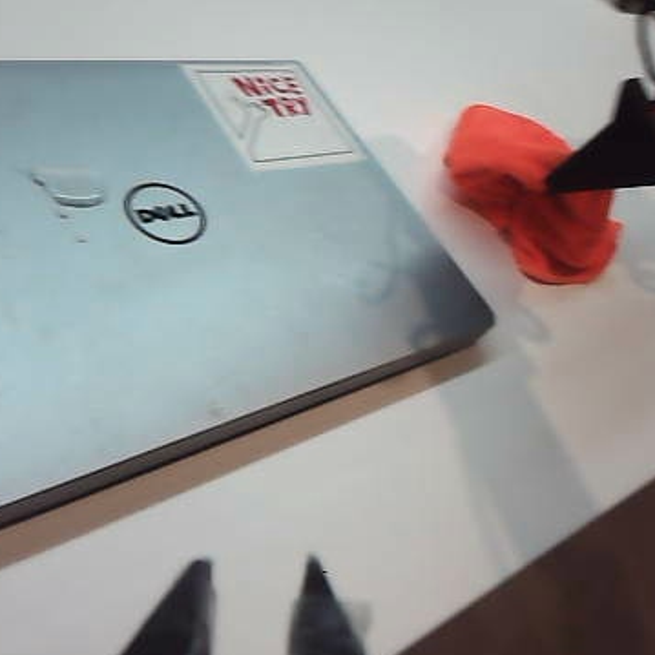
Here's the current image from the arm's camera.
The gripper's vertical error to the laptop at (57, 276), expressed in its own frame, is 9.8 centimeters down.
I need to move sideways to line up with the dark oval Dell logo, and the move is 8.0 centimeters left.
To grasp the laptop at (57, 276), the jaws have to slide left.
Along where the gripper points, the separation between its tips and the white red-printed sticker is 41.9 centimeters.
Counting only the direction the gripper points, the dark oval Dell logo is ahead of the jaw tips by 30.2 centimeters.
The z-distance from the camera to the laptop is 35.3 centimeters.
